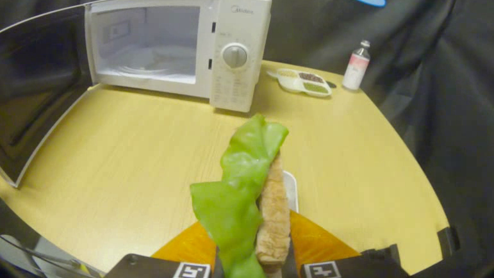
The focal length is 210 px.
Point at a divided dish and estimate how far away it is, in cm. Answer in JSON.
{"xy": [304, 82], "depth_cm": 59.0}
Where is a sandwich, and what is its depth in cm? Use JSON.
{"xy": [275, 210], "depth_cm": 10.5}
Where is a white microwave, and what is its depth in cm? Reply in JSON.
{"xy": [235, 50], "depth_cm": 31.6}
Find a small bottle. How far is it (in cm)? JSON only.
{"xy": [357, 66], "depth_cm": 56.3}
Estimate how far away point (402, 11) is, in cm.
48.6
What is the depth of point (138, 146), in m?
0.292
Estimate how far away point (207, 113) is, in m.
0.399
